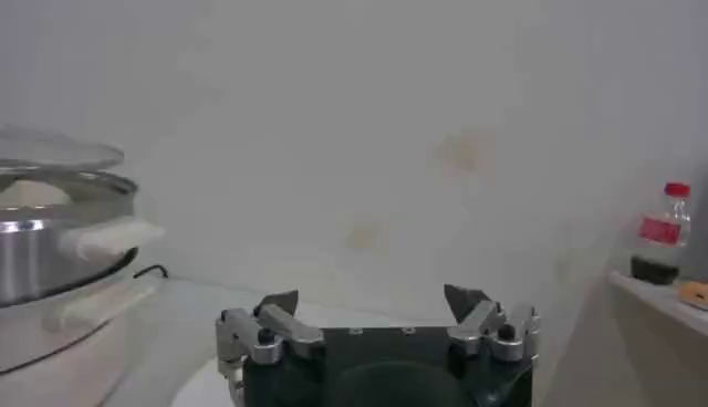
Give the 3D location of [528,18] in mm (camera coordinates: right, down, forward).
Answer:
(276, -306, 574)

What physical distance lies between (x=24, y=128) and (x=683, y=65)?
1151 millimetres

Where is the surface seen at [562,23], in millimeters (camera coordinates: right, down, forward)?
(331, -297, 572)

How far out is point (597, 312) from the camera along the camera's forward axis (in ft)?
2.163

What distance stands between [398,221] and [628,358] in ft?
1.672

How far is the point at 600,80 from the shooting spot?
0.585 m

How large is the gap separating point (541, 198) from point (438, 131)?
216 millimetres

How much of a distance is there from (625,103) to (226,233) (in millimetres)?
729

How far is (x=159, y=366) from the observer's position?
1.463 feet

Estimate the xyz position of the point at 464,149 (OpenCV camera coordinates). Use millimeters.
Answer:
(184, -101, 619)

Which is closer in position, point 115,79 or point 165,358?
point 165,358

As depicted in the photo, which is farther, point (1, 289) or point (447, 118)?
point (447, 118)

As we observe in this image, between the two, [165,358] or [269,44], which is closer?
[165,358]

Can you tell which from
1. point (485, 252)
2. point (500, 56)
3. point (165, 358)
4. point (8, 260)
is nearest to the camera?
point (8, 260)

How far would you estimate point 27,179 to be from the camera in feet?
1.470

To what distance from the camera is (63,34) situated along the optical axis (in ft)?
2.065

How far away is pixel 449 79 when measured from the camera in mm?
599

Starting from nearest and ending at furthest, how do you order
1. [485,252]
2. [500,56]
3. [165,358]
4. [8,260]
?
[8,260] → [165,358] → [500,56] → [485,252]

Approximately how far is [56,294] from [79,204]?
7.5cm

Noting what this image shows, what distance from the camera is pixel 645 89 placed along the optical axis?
1.916ft

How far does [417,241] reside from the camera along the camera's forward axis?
65.4 centimetres

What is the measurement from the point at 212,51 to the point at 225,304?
437 millimetres

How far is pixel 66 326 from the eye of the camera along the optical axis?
0.975 ft
